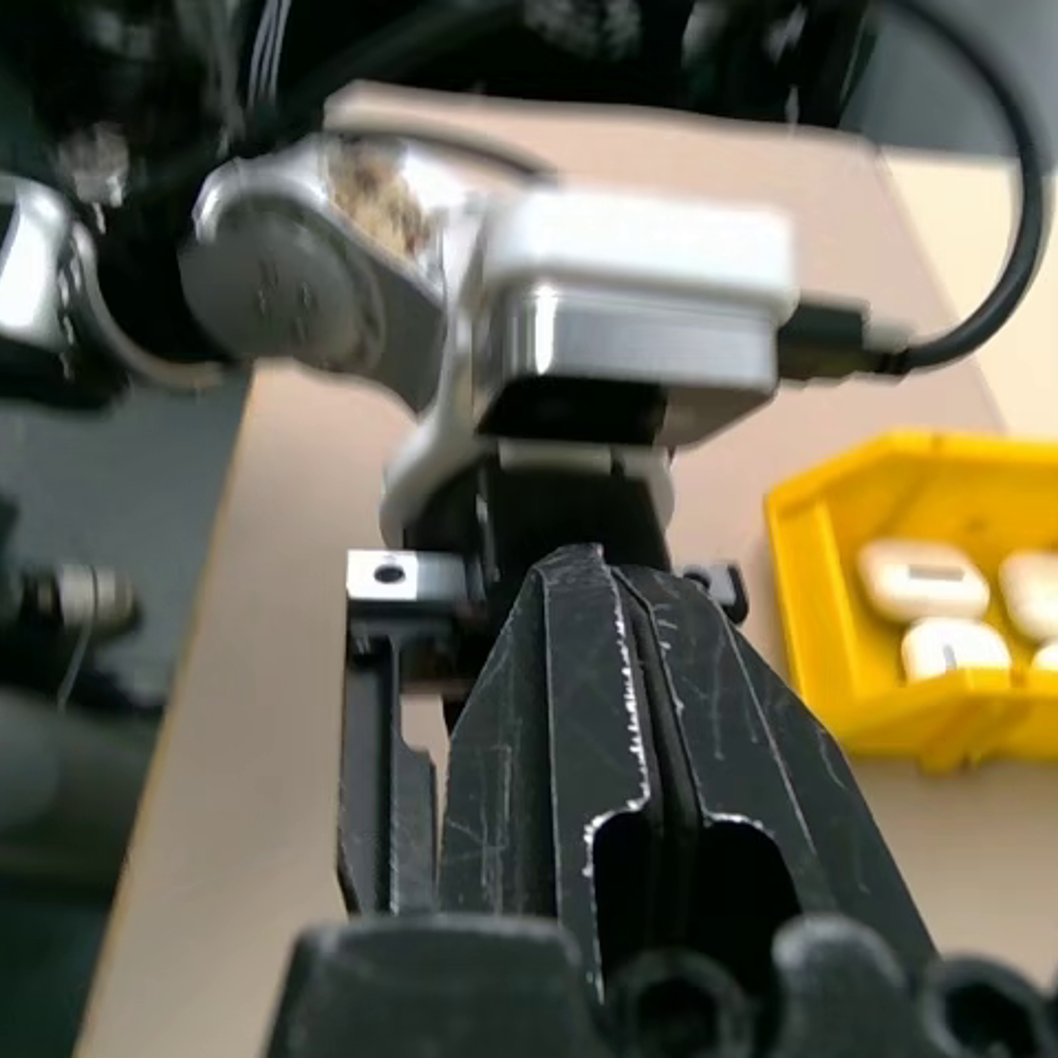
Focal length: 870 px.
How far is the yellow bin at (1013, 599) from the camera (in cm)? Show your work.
Physical span ≈ 12.4 cm
Edges: (1009, 757), (1019, 442)
Span in the image = √((1019 - 1009)² + (757 - 442)²) = 315 px
Distance from the camera = focal length · physical span / span in the image = 870 · 12.4 / 315 = 34.2 cm
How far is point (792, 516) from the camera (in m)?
0.368
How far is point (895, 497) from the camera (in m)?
0.358
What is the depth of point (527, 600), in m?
0.080
